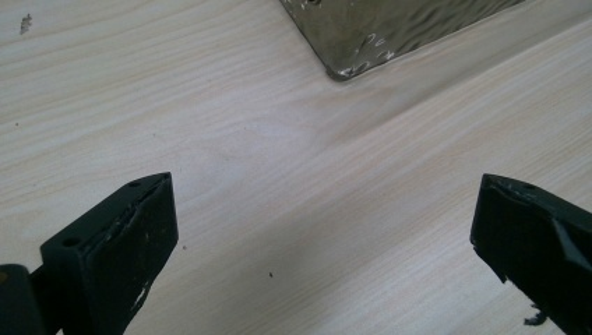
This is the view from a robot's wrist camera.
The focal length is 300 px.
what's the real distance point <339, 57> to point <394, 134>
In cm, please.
5.7 centimetres
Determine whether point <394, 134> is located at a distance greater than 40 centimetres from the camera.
no
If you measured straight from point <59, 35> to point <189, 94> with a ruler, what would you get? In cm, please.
9.3 centimetres
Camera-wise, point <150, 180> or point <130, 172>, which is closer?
point <150, 180>
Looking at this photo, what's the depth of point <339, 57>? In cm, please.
17.7 centimetres
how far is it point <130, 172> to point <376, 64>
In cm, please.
16.2 centimetres
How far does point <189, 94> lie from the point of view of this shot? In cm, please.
18.5 centimetres
